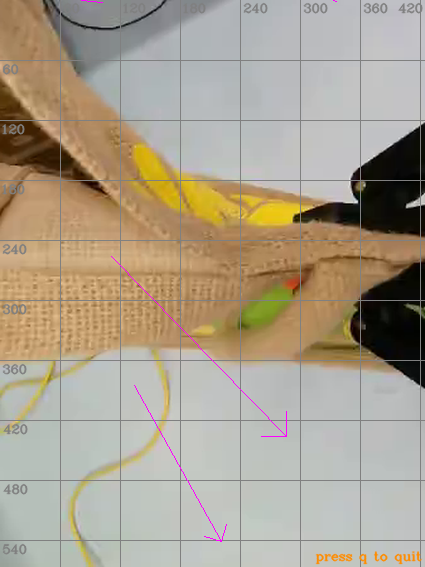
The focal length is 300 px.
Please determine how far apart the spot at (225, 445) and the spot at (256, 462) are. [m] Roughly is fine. 0.10
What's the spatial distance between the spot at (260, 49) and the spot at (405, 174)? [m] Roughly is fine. 0.97
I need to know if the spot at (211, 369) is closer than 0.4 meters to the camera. No.
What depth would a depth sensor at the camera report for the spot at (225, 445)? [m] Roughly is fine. 0.89
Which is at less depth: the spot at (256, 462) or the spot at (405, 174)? spot at (405, 174)
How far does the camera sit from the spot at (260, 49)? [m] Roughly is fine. 0.82
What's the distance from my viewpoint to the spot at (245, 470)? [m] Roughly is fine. 0.89
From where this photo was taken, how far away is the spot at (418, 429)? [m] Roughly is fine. 0.81
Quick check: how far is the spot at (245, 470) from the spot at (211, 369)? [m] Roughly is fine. 0.30
